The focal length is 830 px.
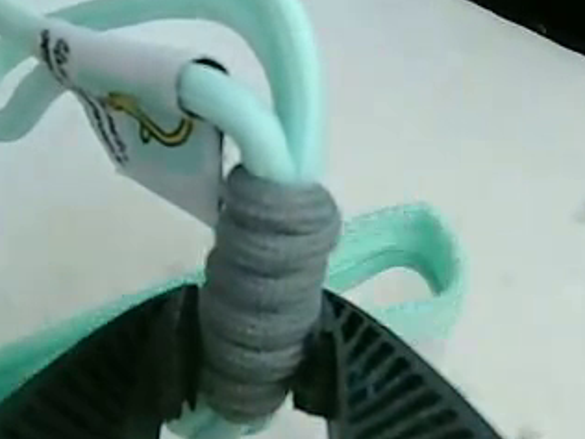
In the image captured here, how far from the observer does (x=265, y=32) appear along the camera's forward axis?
0.402 feet

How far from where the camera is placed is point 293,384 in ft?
0.415

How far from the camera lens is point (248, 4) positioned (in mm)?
126

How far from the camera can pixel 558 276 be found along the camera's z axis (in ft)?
1.389

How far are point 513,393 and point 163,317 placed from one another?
0.978 feet

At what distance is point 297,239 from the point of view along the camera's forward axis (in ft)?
0.378

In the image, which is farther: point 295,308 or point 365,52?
point 365,52

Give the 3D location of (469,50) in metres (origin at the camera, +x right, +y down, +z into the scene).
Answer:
(0.106, -0.102, 0.500)

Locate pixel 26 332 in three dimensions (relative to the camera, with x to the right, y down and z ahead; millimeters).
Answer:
(-122, 52, 384)

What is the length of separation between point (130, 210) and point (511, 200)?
200 millimetres

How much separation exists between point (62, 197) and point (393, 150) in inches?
7.03

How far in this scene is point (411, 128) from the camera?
18.36 inches

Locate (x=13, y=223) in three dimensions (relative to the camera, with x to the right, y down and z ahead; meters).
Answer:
(-0.139, 0.002, 0.415)

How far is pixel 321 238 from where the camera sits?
0.382ft

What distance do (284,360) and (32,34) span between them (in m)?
0.065

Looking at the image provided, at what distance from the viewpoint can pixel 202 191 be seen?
12.7 centimetres

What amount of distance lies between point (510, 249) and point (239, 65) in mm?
183

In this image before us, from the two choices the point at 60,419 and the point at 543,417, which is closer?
the point at 60,419

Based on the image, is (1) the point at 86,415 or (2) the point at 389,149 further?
(2) the point at 389,149

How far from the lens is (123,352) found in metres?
0.117

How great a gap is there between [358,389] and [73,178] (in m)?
0.348
